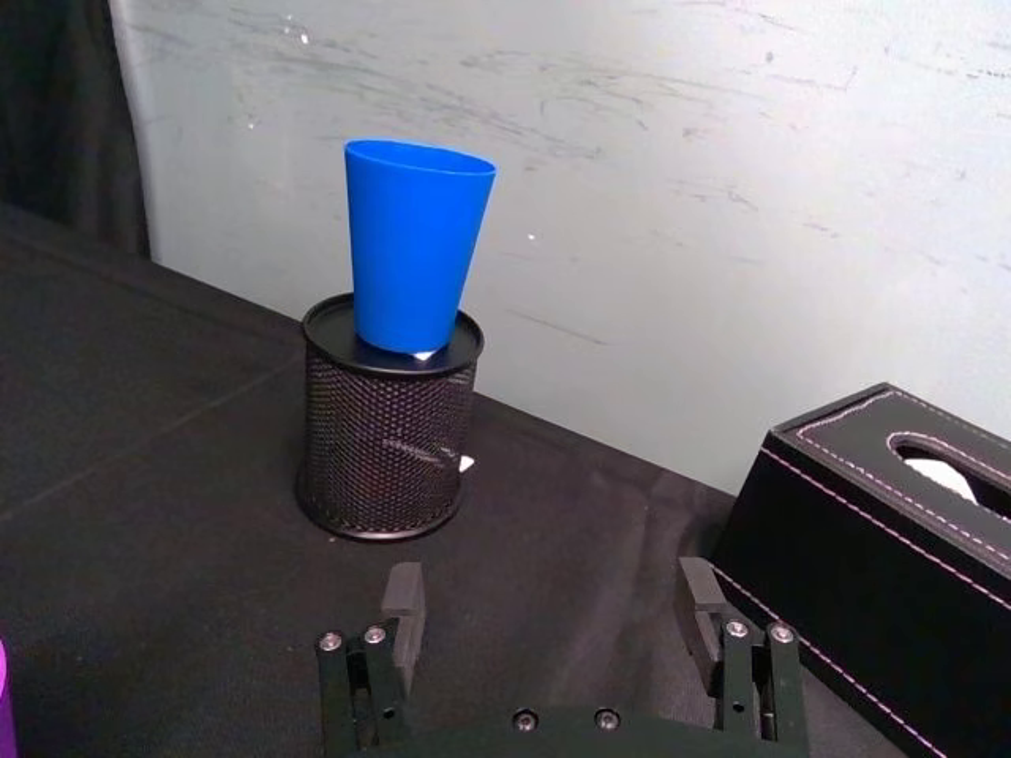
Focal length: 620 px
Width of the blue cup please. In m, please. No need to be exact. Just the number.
0.05

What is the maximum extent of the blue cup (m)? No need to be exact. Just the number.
0.09

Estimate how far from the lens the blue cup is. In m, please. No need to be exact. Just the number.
0.23

